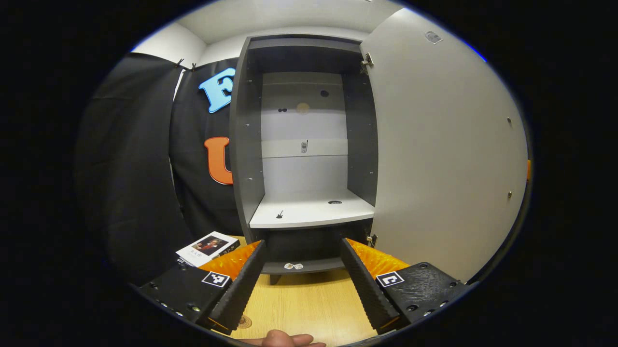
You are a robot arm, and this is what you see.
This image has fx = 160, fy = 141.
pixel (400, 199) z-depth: 0.280m
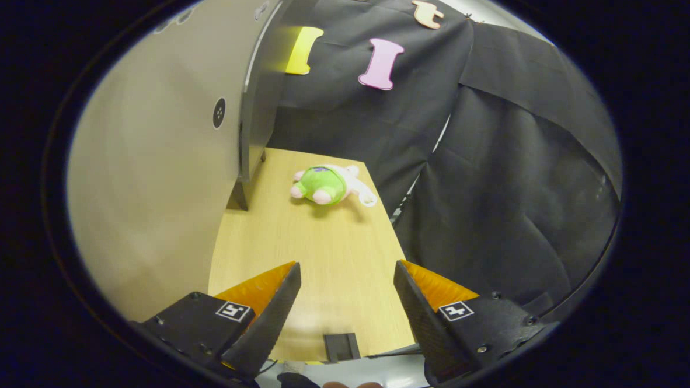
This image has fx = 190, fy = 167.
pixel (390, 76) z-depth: 0.699m
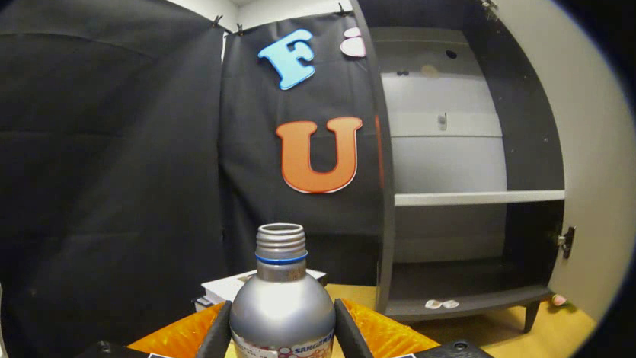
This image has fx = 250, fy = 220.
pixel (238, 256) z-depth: 0.882m
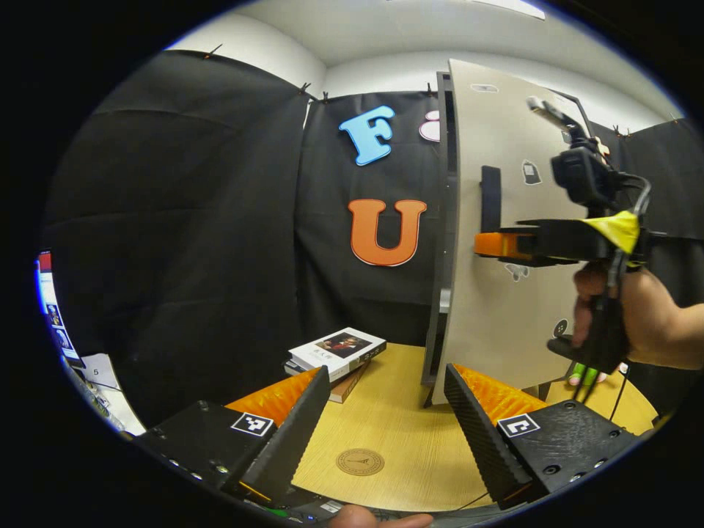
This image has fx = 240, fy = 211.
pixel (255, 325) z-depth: 0.921m
